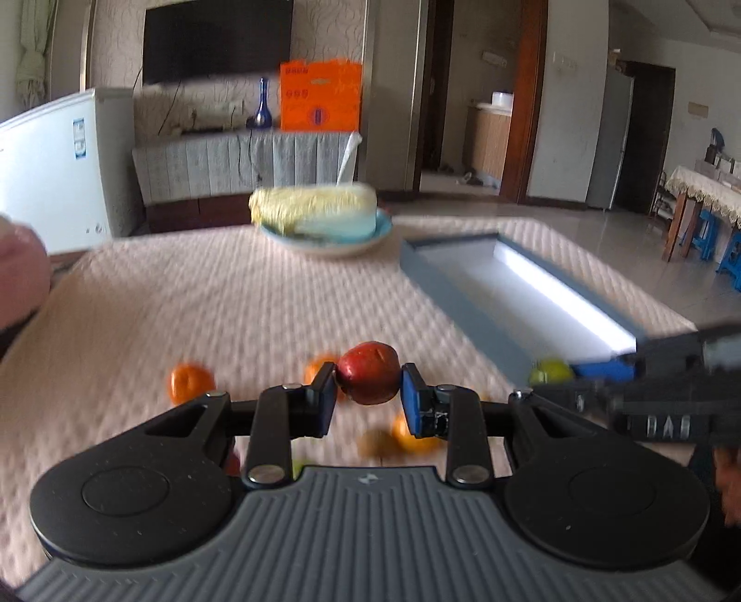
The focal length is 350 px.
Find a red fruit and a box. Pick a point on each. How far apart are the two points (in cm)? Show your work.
Red fruit: pixel (369, 373), depth ≈ 14.2 cm
Box: pixel (320, 95), depth ≈ 151.5 cm
Difference across the image ≈ 103.8 cm
Depth difference = 151.5 - 14.2 = 137.3 cm
Total distance = √(difference across the image² + depth difference²) = √(103.8² + 137.3²) = 172.1 cm
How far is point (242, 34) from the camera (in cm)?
149.4
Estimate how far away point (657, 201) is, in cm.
298.1
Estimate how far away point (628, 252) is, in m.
2.04
